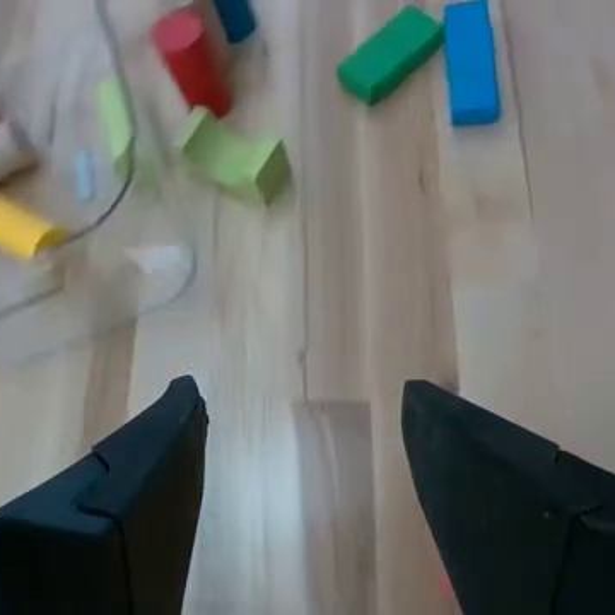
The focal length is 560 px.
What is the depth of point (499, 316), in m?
0.28
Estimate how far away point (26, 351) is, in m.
0.34
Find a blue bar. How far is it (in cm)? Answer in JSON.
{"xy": [472, 62], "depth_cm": 30.8}
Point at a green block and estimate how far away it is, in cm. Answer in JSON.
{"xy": [388, 53], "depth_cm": 32.4}
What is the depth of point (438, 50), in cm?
33.2
